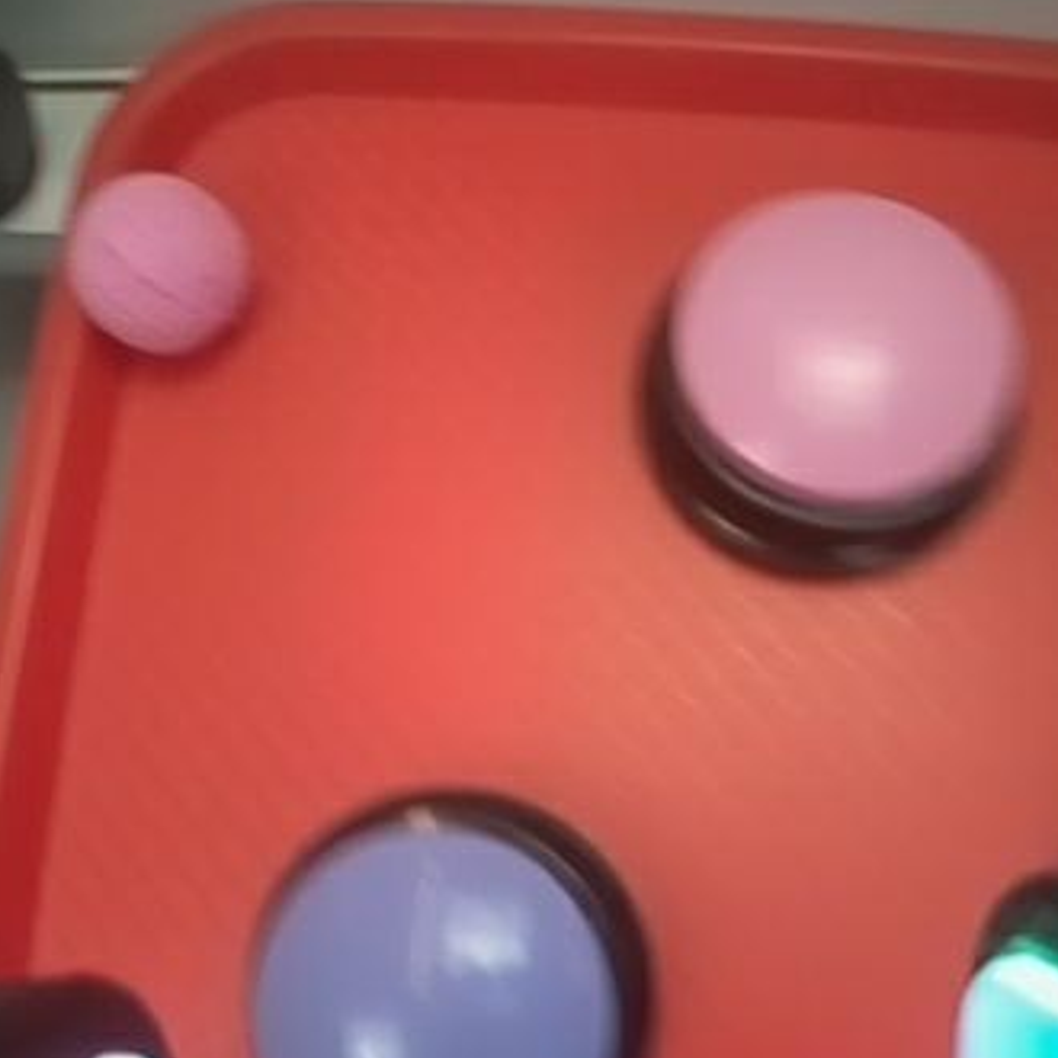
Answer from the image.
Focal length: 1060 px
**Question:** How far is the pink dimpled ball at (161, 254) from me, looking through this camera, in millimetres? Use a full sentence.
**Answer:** The range from the camera to the pink dimpled ball at (161, 254) is 233 mm.

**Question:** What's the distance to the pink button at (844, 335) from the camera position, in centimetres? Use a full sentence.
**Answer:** Looking through the camera, the pink button at (844, 335) is about 21.8 cm away.

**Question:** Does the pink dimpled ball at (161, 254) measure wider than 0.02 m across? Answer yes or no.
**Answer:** Yes.

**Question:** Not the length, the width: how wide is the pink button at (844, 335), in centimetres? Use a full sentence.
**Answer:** For the pink button at (844, 335), the width is 7.3 cm.

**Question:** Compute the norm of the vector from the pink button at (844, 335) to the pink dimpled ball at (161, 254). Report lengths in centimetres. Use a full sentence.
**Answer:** The actual distance between the pink button at (844, 335) and the pink dimpled ball at (161, 254) is close to 15.1 cm.

